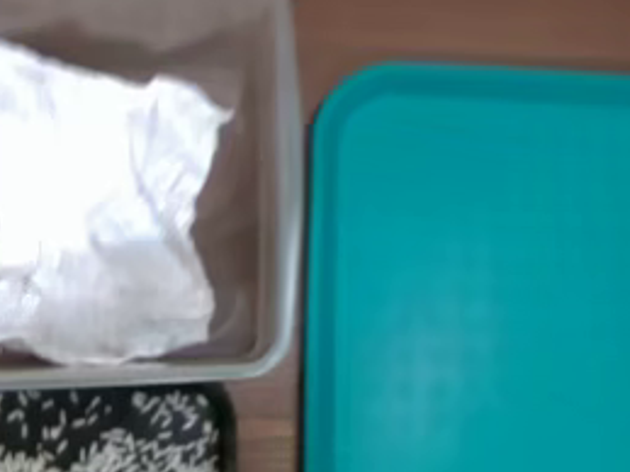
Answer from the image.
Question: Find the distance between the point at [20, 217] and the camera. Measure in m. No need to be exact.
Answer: 0.41 m

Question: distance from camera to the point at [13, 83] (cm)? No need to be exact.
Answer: 42 cm

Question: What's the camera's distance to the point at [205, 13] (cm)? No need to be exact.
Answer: 39 cm

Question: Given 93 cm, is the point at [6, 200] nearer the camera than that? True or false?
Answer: true

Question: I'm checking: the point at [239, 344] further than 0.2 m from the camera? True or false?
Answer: true

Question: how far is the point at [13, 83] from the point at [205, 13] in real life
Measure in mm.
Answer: 108 mm

